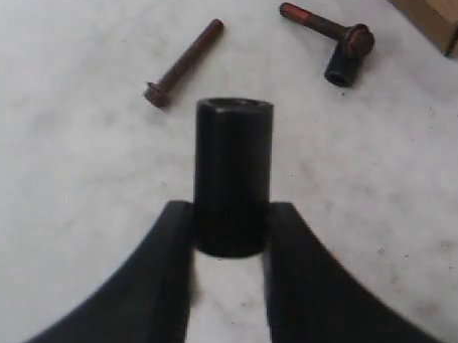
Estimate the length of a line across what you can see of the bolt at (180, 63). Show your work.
True size ≈ 7.5 cm
Edges: (151, 103), (211, 21)
Size in the image = √((211 − 151)² + (103 − 21)²) = 102 px
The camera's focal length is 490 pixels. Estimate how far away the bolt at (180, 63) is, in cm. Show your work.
Distance = focal length × true size ÷ size in the image = 490 × 7.5 ÷ 102 = 36.0 cm
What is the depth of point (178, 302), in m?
0.09
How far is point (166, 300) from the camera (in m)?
0.07
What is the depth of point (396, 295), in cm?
27.2
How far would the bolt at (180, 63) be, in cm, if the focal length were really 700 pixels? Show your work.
Distance = focal length × true size ÷ size in the image = 700 × 7.5 ÷ 102 = 51.5 cm
